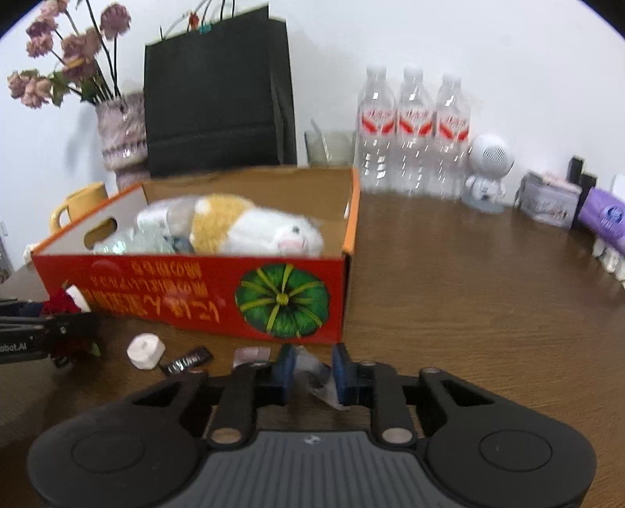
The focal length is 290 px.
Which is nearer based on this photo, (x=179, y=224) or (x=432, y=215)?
(x=179, y=224)

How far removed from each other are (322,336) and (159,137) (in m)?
0.455

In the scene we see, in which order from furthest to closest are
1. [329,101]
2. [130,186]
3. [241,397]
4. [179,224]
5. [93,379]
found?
[329,101] → [130,186] → [179,224] → [93,379] → [241,397]

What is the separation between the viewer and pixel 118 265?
0.177 m

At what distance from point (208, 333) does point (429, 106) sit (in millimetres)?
445

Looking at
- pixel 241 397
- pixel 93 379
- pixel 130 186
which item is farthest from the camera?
pixel 130 186

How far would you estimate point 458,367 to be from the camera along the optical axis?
0.173 m

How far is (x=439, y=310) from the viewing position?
0.730 ft

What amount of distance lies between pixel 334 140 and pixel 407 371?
415 millimetres

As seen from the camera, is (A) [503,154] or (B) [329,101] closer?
(A) [503,154]

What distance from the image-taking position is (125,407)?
0.192 feet

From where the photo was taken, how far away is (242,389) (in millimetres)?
77

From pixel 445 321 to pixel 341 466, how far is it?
191 mm

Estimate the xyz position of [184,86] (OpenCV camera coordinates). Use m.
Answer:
(-0.209, -0.318, 0.359)

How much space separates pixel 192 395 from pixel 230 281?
0.105m

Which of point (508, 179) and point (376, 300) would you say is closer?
point (376, 300)

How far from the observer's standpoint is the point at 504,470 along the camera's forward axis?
38mm

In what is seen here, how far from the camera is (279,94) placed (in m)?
0.378

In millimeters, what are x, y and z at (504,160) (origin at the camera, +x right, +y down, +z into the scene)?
(311, -197, 369)

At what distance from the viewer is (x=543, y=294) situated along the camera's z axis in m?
0.231

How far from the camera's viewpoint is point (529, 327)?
19.6 cm

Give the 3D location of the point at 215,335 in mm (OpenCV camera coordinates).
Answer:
(-73, 39, 205)

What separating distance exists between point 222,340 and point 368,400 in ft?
0.457
